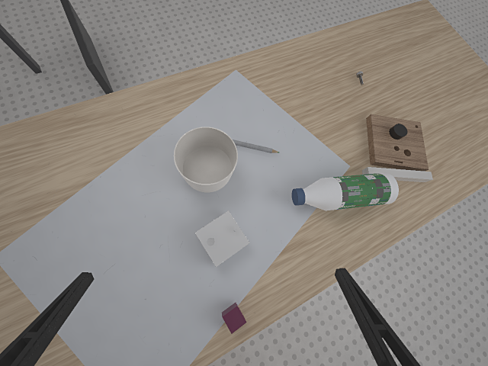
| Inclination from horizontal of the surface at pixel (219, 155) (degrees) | 0 |
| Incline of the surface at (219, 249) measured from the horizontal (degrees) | 0 |
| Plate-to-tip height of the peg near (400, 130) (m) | 0.014 |
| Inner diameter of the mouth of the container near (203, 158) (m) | 0.098 |
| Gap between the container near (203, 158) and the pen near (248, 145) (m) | 0.019 |
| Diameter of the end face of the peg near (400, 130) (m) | 0.030 |
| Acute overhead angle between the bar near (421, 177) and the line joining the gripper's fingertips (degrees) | 2 |
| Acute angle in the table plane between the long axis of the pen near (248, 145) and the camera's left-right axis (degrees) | 11 |
